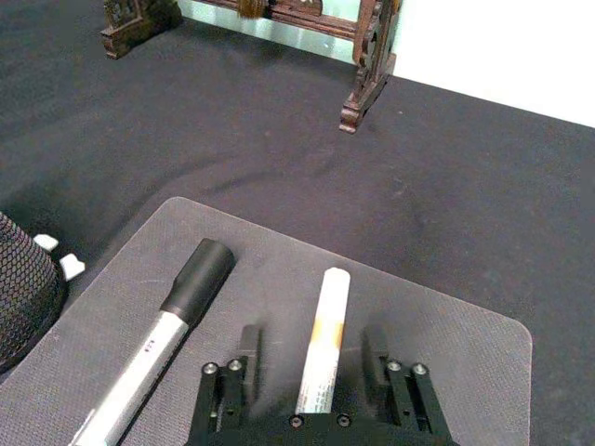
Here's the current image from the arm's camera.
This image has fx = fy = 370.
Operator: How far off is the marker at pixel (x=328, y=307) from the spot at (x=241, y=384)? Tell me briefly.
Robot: Estimated: 67 mm.
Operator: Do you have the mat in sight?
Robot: yep
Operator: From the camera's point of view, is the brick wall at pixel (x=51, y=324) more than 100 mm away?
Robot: There isn't a brick wall in this view.
